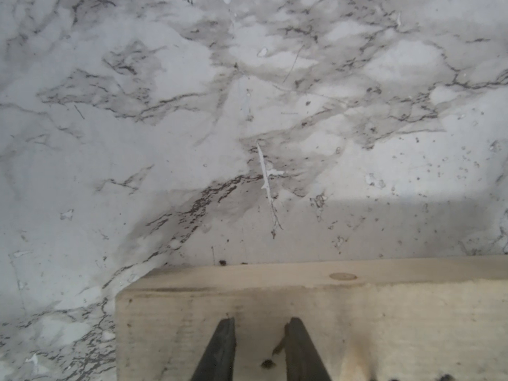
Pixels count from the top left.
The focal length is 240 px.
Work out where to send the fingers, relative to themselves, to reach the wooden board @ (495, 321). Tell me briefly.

8.6cm right, 0.9cm up and 0.4cm back.

